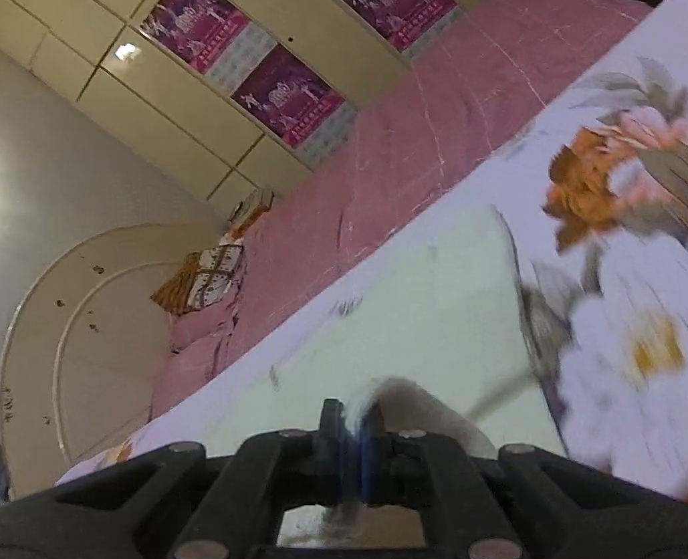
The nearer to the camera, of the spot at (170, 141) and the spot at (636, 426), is the spot at (636, 426).
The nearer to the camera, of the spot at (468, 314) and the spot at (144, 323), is the spot at (468, 314).
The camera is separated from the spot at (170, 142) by 2.54 metres.
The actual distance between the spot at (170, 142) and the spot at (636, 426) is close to 2.71 metres.
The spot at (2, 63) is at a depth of 2.08 metres.
